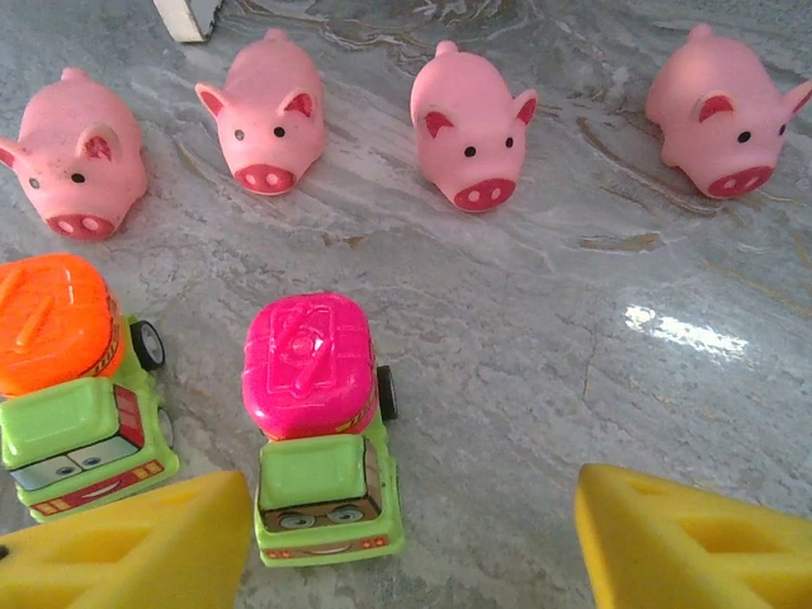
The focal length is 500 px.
Would a person facing the camera see the pigs to the left of the pink-topped truck? yes
In the camera image, which way should you not move to go from the pink-topped truck toward the pigs, right or left? left
